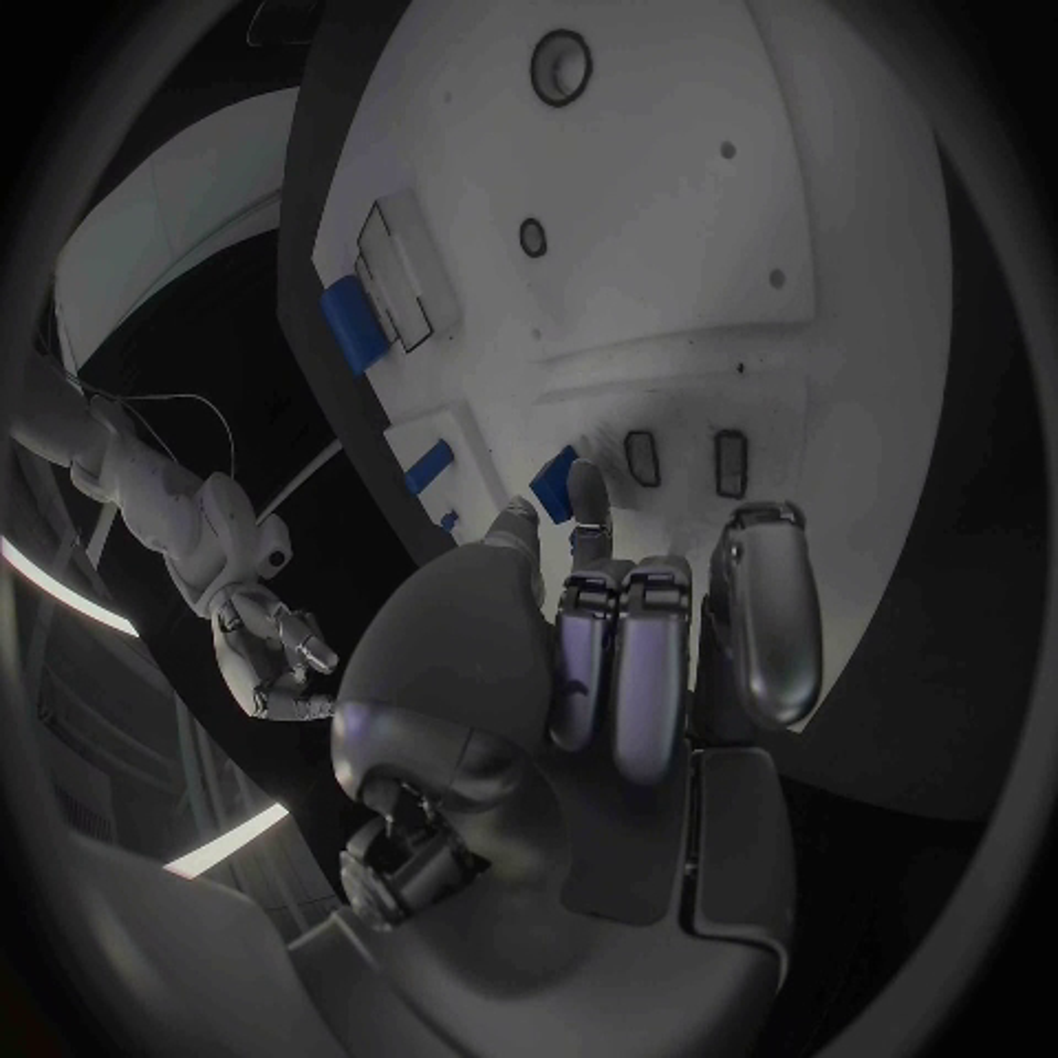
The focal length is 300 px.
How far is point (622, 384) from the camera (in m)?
0.111
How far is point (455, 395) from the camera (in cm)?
19.1
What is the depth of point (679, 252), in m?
0.066
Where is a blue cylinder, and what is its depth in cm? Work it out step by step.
Position in the image: (439, 457)
Endpoints: (407, 489), (448, 448)
Apparent size = sqrt((448 - 407)**2 + (489 - 448)**2) = 58 px
Real size ~ 3.7 cm
Depth = focal length * real size / apparent size = 300 * 3.7 / 58 = 19.1 cm
